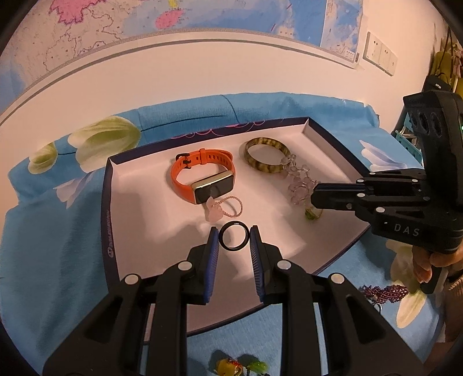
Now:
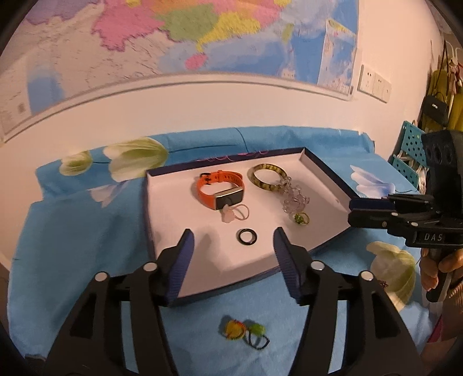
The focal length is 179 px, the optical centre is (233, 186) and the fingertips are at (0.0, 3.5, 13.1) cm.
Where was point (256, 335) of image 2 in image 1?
[256, 372]
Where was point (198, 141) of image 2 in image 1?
[175, 113]
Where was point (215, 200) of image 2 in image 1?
[194, 192]
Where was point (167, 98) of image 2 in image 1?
[136, 66]
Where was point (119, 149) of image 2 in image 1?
[84, 134]
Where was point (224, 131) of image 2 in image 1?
[209, 100]
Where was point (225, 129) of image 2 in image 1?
[210, 97]
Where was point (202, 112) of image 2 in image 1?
[180, 78]
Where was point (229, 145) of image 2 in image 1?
[215, 116]
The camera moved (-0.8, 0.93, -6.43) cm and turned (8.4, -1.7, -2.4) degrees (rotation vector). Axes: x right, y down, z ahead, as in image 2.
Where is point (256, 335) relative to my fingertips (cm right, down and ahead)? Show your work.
Same point in image 1: (256, 372)
Lens distortion: too large to triangulate
Depth by eye ≈ 11.7 cm
Right of the camera ≈ 2.1 cm
Down from the camera ≈ 13.4 cm
From the fingertips = (right, down, depth) - fingertips = (2.1, 13.4, 11.7) - (0.0, 3.5, 13.1) = (2.1, 9.9, -1.4) cm
Is that point where the fingertips would close? no
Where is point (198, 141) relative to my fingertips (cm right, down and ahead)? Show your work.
Same point in image 1: (175, 113)
Lens distortion: too large to triangulate
Depth by eye ≈ 31.5 cm
Right of the camera ≈ -6.3 cm
Down from the camera ≈ -8.3 cm
From the fingertips = (right, down, depth) - fingertips = (-6.3, -8.3, 31.5) - (0.0, 3.5, 13.1) = (-6.3, -11.8, 18.4) cm
Is that point where the fingertips would close? no
